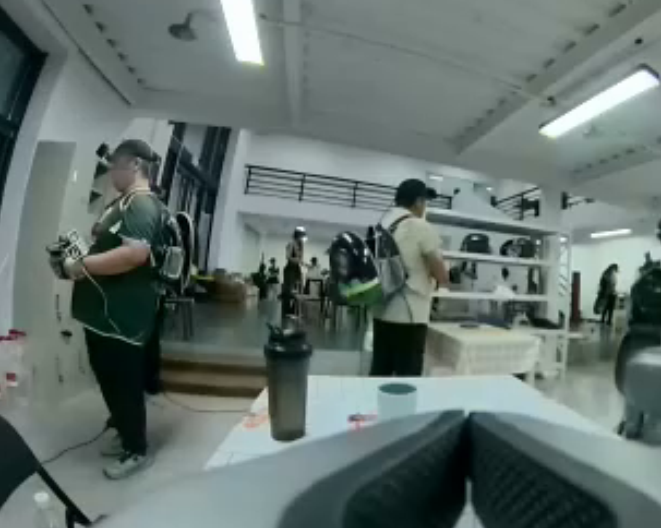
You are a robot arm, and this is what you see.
> Would the spot at pixel [542, 171] be more than 2 metres from the camera in this shot?
yes
> From where the camera sits, does the spot at pixel [566, 118] lie nearer than the spot at pixel [570, 149]?
yes
> depth of the spot at pixel [430, 66]
[meters]
Maybe 2.37 metres.
> Need depth of the spot at pixel [411, 36] from the camera. [meters]
Its depth is about 2.07 metres.
